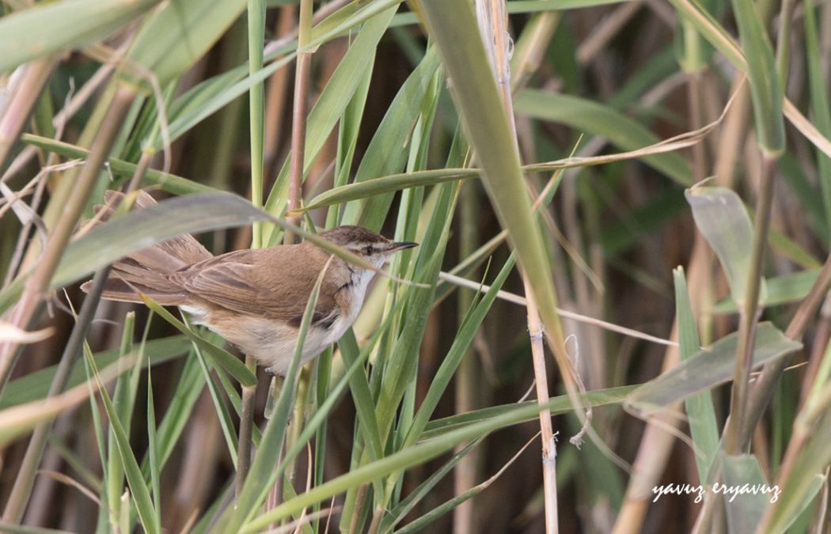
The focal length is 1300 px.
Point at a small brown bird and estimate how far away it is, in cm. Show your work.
Pixel: (253, 288)
Opposite edges: (81, 285), (363, 296)
Size in pixels = sqrt((363 - 81)^2 + (296 - 285)^2) = 282 px
Physical size ≈ 12.4 cm
Distance = focal length * physical size / size in pixels = 1300 * 12.4 / 282 = 57.2 cm
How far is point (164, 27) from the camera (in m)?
0.38
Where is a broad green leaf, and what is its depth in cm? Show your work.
Pixel: (702, 399)
Opposite edges: (679, 267), (705, 482)
Size in pixels = sqrt((705 - 679)^2 + (482 - 267)^2) = 217 px
Physical size ≈ 7.7 cm
Distance = focal length * physical size / size in pixels = 1300 * 7.7 / 217 = 46.1 cm
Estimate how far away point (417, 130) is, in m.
0.49
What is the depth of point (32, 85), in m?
0.38
